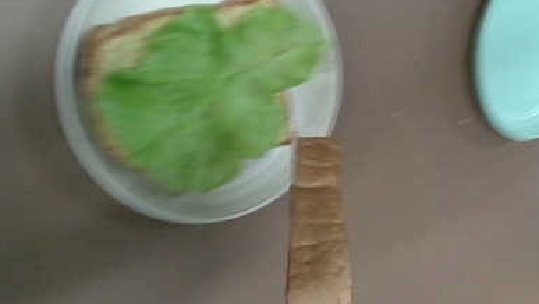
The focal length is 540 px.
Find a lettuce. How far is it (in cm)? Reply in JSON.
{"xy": [199, 108], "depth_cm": 37.2}
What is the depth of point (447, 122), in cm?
56.4
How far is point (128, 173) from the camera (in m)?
0.380
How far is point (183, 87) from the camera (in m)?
0.361
